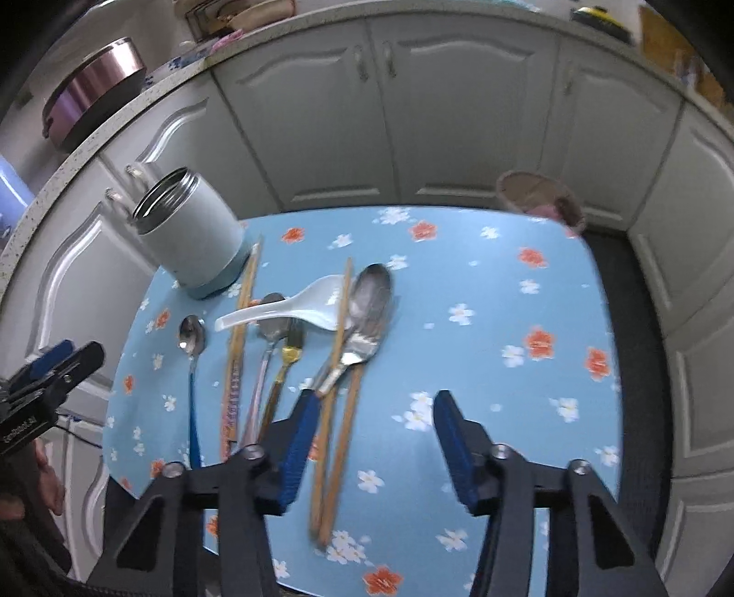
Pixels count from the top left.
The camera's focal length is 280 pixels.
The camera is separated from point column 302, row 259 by 11 inches.
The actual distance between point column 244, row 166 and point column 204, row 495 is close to 38 inches.
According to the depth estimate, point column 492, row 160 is 27 inches from the camera.
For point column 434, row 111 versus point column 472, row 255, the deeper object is point column 434, row 111.
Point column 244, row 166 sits 29 inches from the camera.
